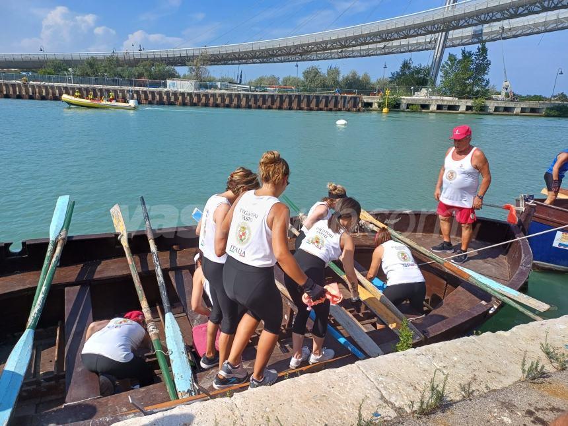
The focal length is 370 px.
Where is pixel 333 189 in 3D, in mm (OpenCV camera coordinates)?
(653, -303, 4844)

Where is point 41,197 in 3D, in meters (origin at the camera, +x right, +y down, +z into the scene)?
(-9.26, -0.58, 14.16)

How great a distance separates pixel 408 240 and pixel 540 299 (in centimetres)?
371

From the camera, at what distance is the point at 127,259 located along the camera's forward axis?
5352 mm

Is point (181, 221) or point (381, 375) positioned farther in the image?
point (181, 221)

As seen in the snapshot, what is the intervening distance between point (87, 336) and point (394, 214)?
5.50 metres

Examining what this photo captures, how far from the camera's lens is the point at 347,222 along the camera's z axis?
360 cm

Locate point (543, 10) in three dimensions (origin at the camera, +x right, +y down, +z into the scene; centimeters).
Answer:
(4648, -3614, 6619)

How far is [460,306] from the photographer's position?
470 cm

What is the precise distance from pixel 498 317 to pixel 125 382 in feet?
19.7

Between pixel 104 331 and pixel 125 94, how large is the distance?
207ft

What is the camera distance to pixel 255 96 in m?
59.8

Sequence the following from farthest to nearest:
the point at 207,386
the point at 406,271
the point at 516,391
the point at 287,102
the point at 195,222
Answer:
the point at 287,102 > the point at 195,222 > the point at 406,271 > the point at 207,386 > the point at 516,391

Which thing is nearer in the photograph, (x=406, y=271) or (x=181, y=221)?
(x=406, y=271)

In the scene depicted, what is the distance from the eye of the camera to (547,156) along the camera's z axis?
26641 mm

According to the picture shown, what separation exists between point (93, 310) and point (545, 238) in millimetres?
8801

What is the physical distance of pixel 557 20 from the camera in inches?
3004

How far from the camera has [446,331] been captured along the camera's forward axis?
3920 millimetres

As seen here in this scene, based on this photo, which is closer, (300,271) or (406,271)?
(300,271)

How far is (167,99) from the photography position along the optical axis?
5859 centimetres

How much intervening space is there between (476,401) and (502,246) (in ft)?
16.5

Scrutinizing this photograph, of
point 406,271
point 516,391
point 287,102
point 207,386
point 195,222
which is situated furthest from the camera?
point 287,102

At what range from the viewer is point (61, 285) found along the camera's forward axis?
15.5ft
